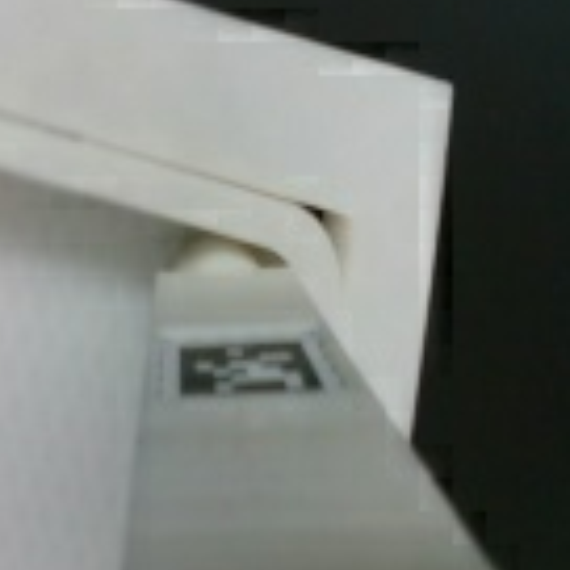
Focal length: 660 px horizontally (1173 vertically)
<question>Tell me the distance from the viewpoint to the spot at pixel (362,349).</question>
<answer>0.160m.</answer>
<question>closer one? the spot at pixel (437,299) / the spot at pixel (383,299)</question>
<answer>The spot at pixel (383,299).</answer>
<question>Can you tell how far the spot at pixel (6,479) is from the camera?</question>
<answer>0.175m.</answer>
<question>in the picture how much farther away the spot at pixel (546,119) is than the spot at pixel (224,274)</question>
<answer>0.034m.</answer>
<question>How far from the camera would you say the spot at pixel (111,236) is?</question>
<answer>0.173m.</answer>
